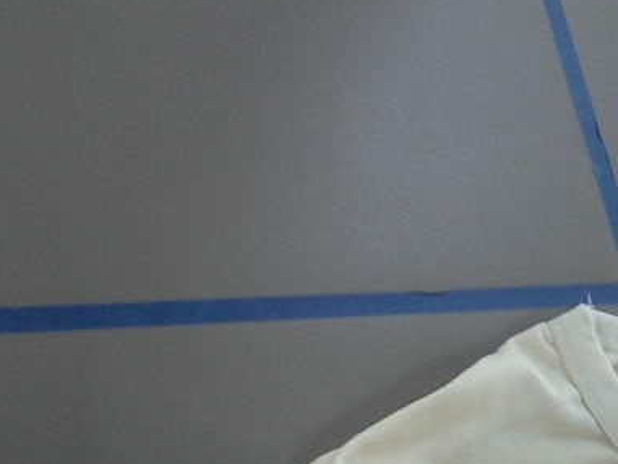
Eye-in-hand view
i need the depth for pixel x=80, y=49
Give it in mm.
roughly 327 mm

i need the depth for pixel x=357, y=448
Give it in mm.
roughly 265 mm

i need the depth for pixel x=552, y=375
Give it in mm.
roughly 284 mm

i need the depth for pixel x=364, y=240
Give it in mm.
roughly 311 mm

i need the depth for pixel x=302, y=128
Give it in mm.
roughly 329 mm

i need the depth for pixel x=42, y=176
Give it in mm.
roughly 298 mm

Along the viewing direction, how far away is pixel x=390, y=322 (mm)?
roughly 297 mm

